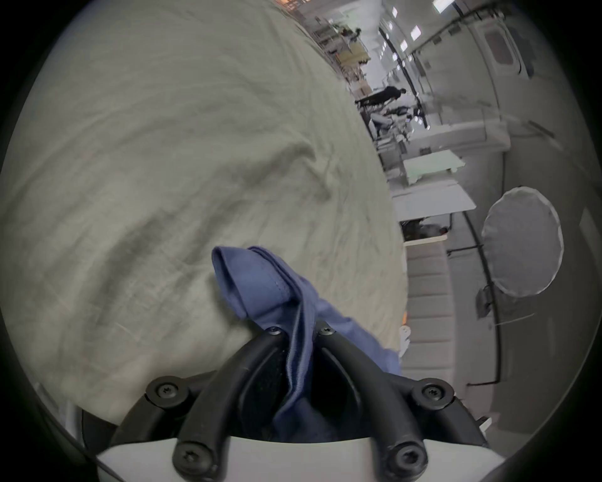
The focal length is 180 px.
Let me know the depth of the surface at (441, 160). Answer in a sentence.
The surface at (441, 160) sits 305.2 centimetres from the camera.
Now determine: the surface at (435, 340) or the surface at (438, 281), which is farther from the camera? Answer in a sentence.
Of the surface at (435, 340) and the surface at (438, 281), the camera is farther from the surface at (438, 281).
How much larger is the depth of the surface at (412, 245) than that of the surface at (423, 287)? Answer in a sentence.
Compared with the surface at (423, 287), the surface at (412, 245) is farther from the lens by 27.1 centimetres.
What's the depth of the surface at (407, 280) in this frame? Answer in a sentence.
Measured from the camera, the surface at (407, 280) is 111.8 centimetres away.
